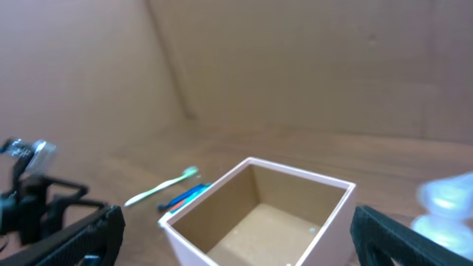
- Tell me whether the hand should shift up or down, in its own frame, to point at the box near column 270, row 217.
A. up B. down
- B
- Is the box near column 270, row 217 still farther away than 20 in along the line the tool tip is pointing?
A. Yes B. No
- B
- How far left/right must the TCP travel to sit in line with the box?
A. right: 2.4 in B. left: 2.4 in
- A
